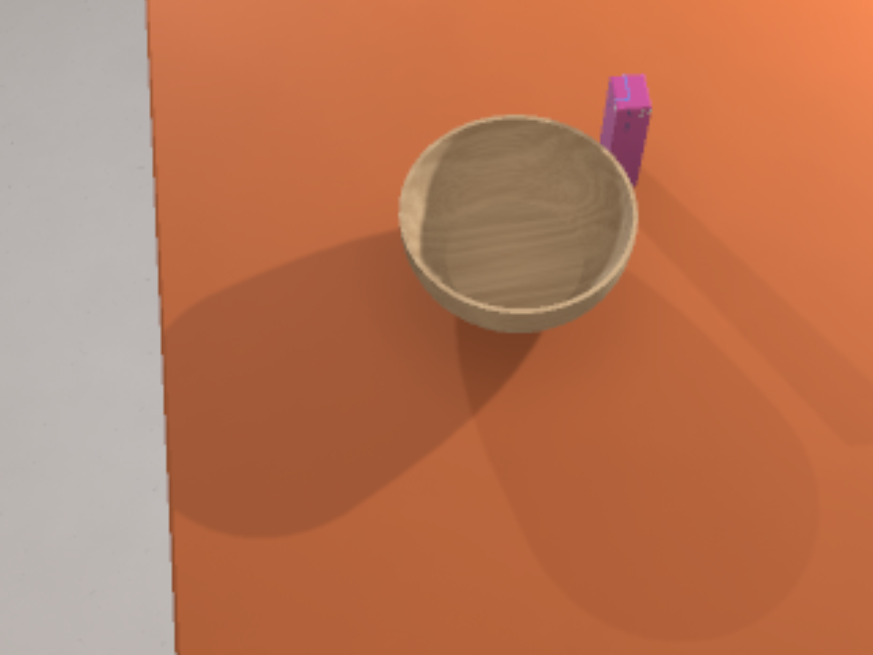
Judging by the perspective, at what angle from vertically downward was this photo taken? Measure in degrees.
29

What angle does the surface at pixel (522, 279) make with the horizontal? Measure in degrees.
0

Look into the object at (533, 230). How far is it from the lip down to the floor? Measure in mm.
42

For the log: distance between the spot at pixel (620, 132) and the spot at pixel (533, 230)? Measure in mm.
63

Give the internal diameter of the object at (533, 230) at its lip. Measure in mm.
103

